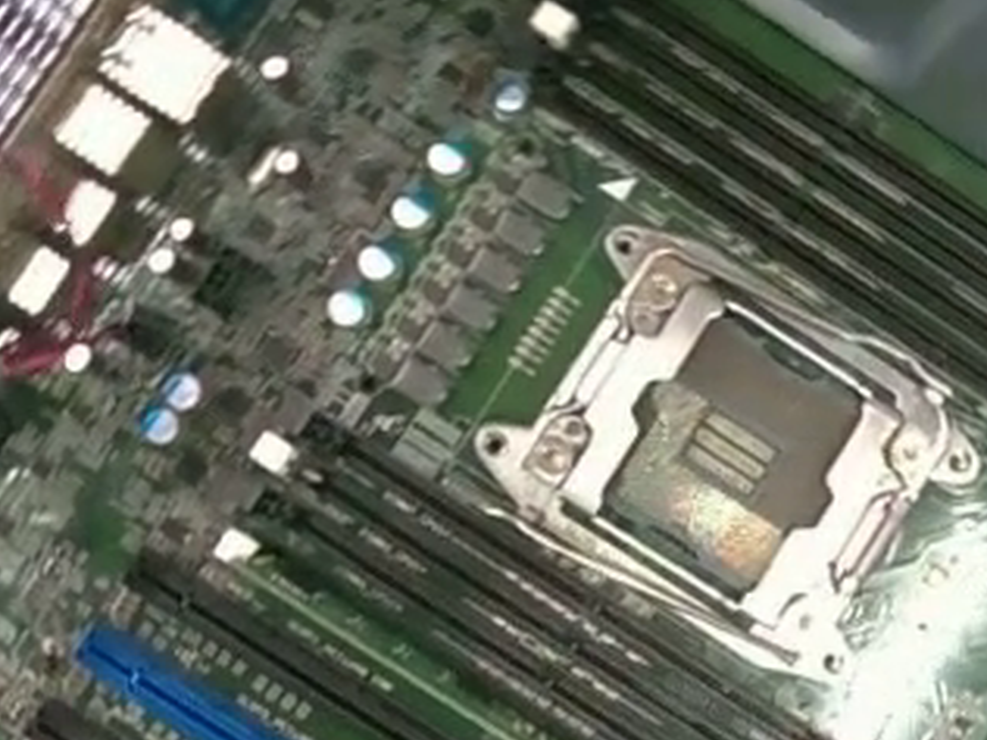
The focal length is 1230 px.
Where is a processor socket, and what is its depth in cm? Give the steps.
Pixel: (732, 451)
Edge pixels: (583, 356), (882, 554)
Span in the image = sqrt((882 - 583)**2 + (554 - 356)**2) = 359 px
Physical span ~ 8.4 cm
Distance from the camera = focal length * physical span / span in the image = 1230 * 8.4 / 359 = 28.8 cm
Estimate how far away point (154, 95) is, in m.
0.26
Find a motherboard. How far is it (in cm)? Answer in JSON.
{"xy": [579, 435], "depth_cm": 28.6}
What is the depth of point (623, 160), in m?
0.29
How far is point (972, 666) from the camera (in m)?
0.29
